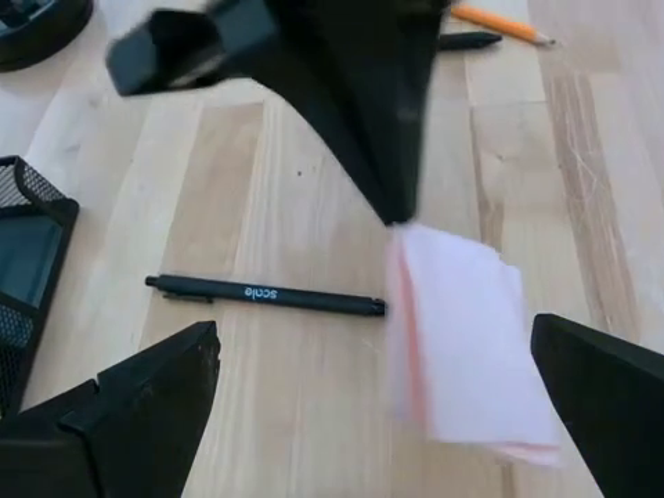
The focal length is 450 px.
Prompt: Can you tell me the distance from the gripper's fingers to the black pen at pixel [183, 288]? (in centimeters) Number only.
Response: 17.3

Prompt: Check the distance from my fingertips to the orange pencil. (in centimeters) Number only.
Response: 28.6

